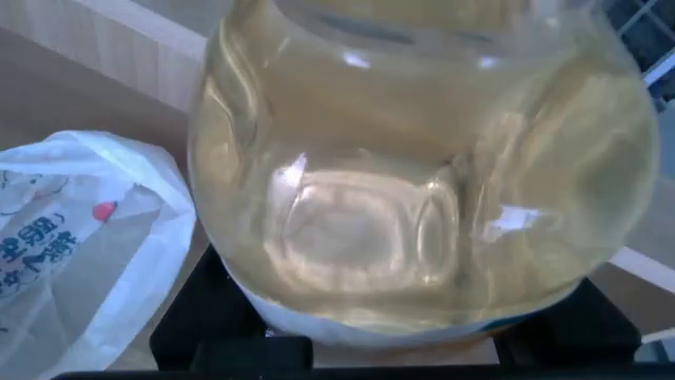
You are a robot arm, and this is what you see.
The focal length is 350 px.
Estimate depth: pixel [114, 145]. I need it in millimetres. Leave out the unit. 395
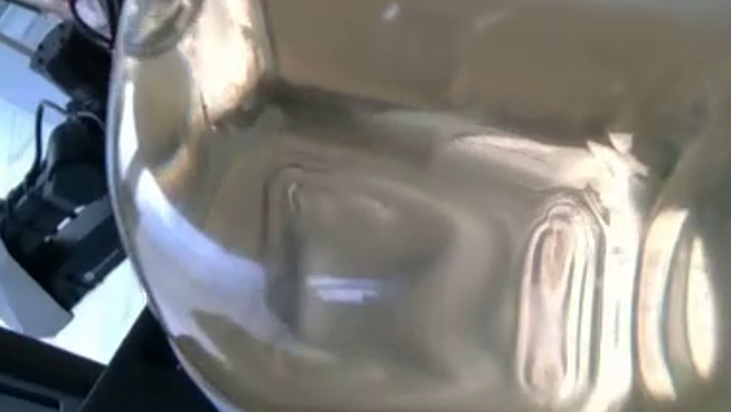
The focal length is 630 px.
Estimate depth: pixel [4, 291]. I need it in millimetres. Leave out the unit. 589
